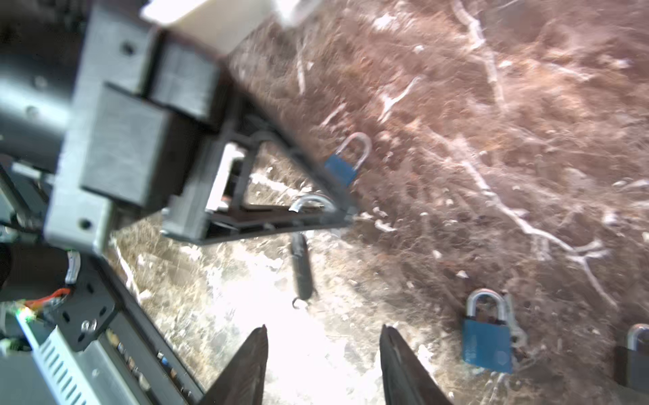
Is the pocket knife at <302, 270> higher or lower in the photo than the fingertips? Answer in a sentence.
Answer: The pocket knife at <302, 270> is higher in the photo.
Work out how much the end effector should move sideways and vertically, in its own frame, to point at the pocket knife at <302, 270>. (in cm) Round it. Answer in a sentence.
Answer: The alignment correction needed for the pocket knife at <302, 270> in the gripper's own frame is 2 cm left and 8 cm down.
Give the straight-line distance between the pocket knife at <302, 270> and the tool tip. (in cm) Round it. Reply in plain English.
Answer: Straight-line range from the fingertips to the pocket knife at <302, 270>: 15 cm.
